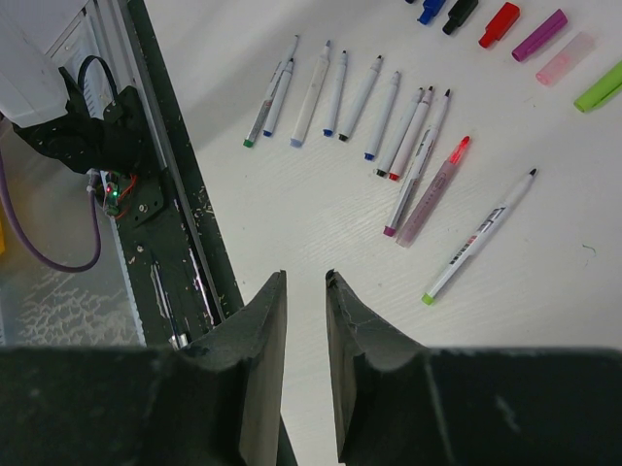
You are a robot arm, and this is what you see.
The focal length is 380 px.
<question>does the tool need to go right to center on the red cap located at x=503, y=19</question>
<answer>Yes</answer>
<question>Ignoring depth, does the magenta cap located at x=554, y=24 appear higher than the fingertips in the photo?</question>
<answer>Yes.</answer>
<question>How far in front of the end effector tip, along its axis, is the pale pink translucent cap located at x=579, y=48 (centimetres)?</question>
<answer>Approximately 20.2 cm.</answer>
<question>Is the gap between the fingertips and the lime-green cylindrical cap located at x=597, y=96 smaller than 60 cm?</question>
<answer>Yes</answer>
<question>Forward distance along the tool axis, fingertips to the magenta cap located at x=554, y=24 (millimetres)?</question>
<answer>I'd say 218 mm.</answer>
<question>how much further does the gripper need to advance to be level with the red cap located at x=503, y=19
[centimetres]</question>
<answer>23.9 cm along the approach axis.</answer>
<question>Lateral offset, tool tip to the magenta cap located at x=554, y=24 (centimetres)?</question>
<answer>Looks like 18.5 cm to the right.</answer>
